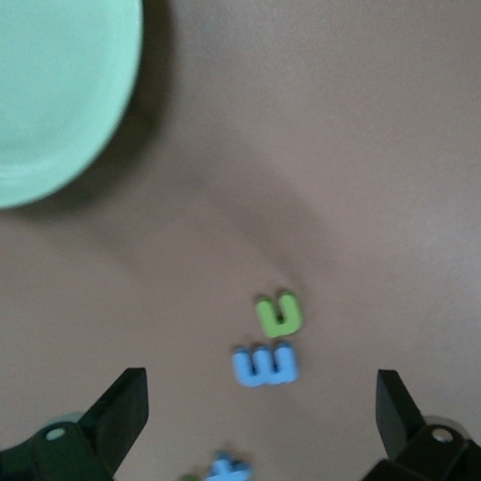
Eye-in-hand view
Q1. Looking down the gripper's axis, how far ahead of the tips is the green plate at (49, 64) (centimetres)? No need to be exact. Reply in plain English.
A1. The gripper's remaining advance to be level with the green plate is 6 centimeters.

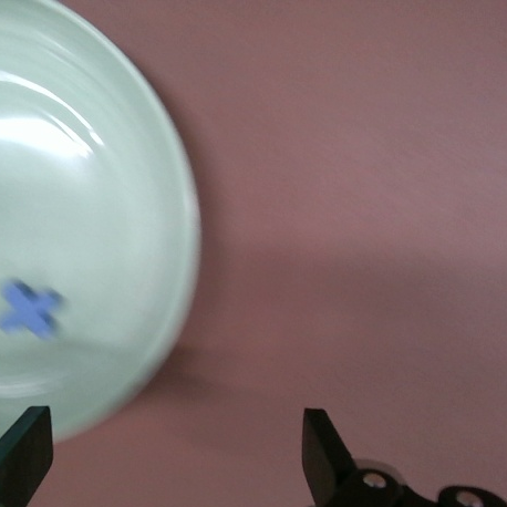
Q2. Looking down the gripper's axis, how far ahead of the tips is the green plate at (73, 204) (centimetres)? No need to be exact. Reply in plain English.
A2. The gripper's remaining advance to be level with the green plate is 4 centimeters.

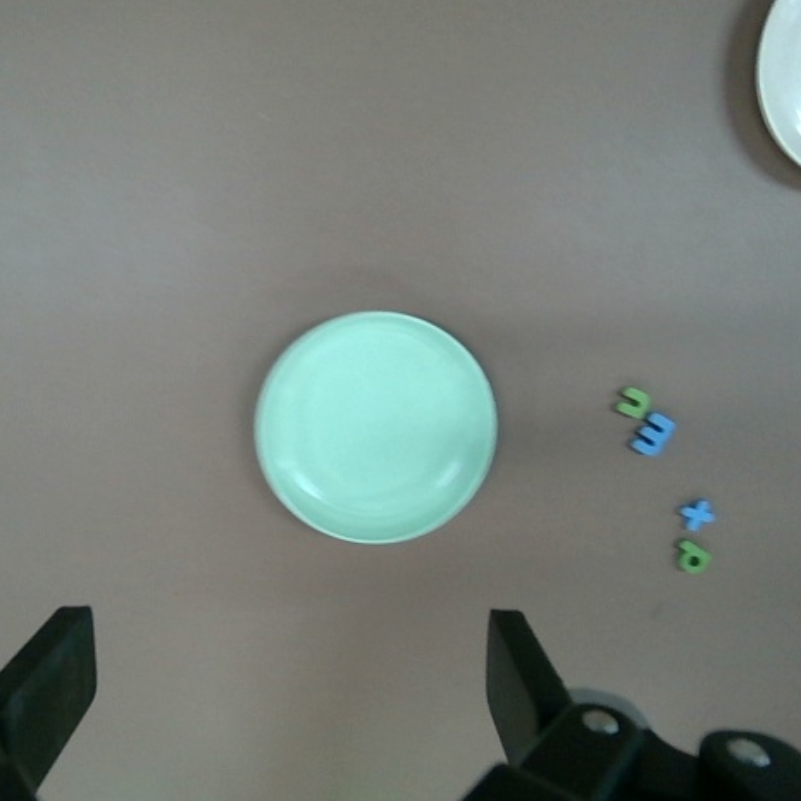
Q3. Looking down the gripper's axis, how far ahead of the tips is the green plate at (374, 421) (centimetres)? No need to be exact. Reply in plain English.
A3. The gripper's remaining advance to be level with the green plate is 42 centimeters.

